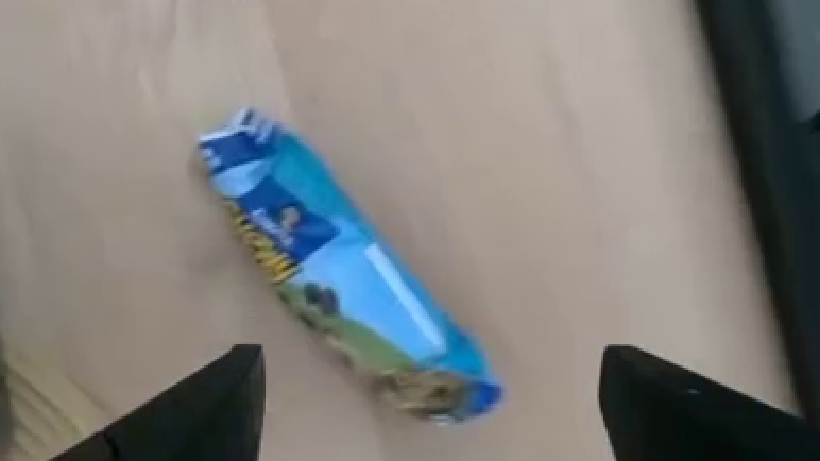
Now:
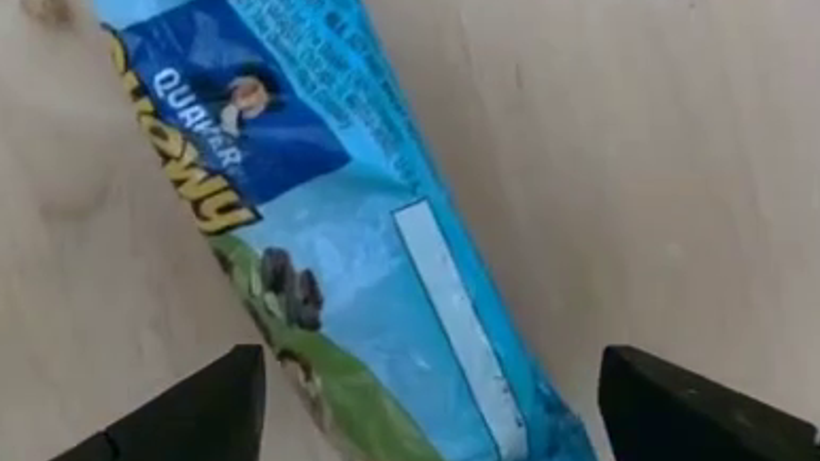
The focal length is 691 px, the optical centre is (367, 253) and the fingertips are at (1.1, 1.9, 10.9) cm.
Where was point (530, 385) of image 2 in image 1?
[443, 320]
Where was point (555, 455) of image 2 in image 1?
[458, 349]
